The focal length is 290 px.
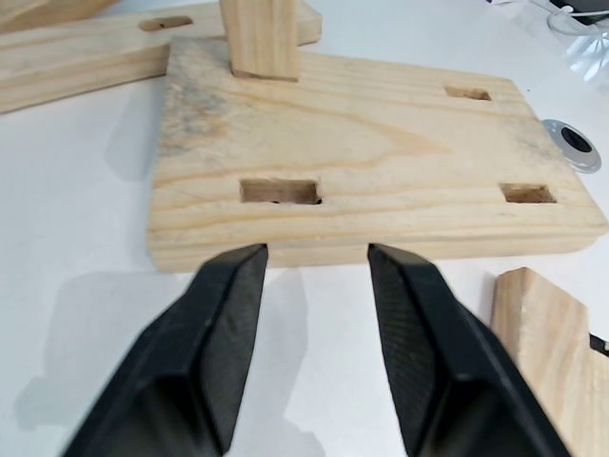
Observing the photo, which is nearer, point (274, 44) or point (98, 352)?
point (98, 352)

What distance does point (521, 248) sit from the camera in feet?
0.529

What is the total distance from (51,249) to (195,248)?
6.8 centimetres

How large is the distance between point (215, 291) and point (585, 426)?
156 mm

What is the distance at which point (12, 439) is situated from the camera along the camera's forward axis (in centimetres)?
9.4

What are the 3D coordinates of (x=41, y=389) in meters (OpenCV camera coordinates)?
(-0.095, 0.053, 0.102)

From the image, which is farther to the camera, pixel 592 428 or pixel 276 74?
pixel 276 74

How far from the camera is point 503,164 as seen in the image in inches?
6.59

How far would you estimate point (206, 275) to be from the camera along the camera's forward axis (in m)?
0.069

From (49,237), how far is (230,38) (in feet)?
0.414

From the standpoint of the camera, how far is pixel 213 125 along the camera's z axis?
0.140 metres

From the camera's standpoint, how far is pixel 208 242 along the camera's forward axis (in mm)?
113

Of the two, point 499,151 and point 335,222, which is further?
point 499,151

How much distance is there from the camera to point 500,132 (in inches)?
7.20

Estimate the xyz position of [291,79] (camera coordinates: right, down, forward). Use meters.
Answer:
(-0.010, -0.093, 0.165)

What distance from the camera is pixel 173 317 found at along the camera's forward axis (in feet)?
0.200

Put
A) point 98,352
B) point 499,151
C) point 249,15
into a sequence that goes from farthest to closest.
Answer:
point 499,151 → point 249,15 → point 98,352

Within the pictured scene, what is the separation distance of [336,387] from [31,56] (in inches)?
8.79

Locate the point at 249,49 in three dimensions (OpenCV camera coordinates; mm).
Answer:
(-31, -100, 150)

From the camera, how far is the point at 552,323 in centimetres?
13.1

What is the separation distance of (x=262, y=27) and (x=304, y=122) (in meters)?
0.049

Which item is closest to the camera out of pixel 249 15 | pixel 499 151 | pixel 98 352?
pixel 98 352

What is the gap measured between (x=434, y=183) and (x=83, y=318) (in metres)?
0.169
